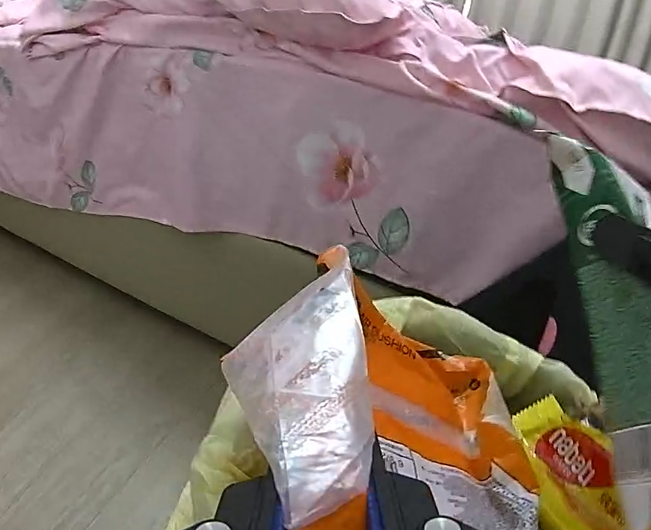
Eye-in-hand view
Question: How much farther into the scene does the point at [429, 105] lie than the point at [548, 438] in inches? Answer in a sentence.
Answer: How much farther the point at [429, 105] is than the point at [548, 438] from the camera: 12.3 inches.

Question: How much farther into the scene does the point at [9, 148] lie than the point at [318, 345] in inches? Answer in a sentence.
Answer: How much farther the point at [9, 148] is than the point at [318, 345] from the camera: 29.2 inches.

Question: How much farther into the scene does the point at [42, 335] lie than the point at [25, 438] in inches? Answer in a sentence.
Answer: How much farther the point at [42, 335] is than the point at [25, 438] from the camera: 7.6 inches.

Question: what depth is the point at [475, 501] at
[inches] Answer in a sentence.
Answer: The camera's distance to the point at [475, 501] comes out to 5.2 inches.

Question: How far do you reckon the point at [318, 345] is from the point at [9, 148] in inches? Answer in a sentence.
Answer: The point at [318, 345] and the point at [9, 148] are 42.4 inches apart.

Question: how far apart the point at [429, 105] and the point at [475, 501]
[inches] Answer in a sentence.
Answer: The direct distance between the point at [429, 105] and the point at [475, 501] works out to 18.8 inches.

